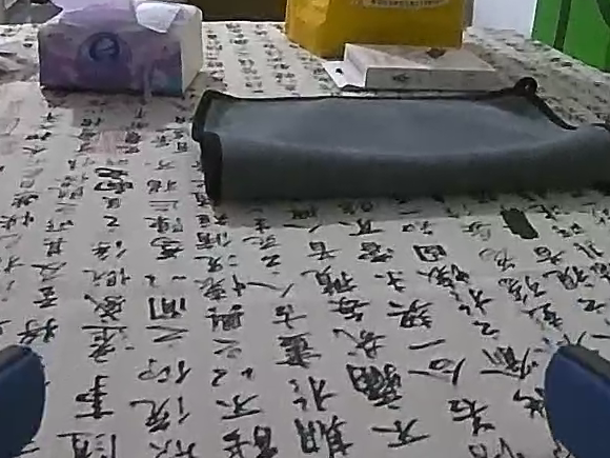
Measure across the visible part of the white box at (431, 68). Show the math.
True span ~ 14.9 cm
Edges: (341, 67), (497, 70)
Span in pixels = sqrt((497 - 341)**2 + (70 - 67)**2) = 156 px
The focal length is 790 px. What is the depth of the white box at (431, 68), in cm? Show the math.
Distance = focal length * true span / span in pixels = 790 * 14.9 / 156 = 75.5 cm
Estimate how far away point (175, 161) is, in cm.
53.5
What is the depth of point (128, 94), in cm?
67.4
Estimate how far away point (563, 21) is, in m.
0.918
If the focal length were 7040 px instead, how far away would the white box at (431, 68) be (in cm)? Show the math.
Distance = focal length * true span / span in pixels = 7040 * 14.9 / 156 = 672.4 cm
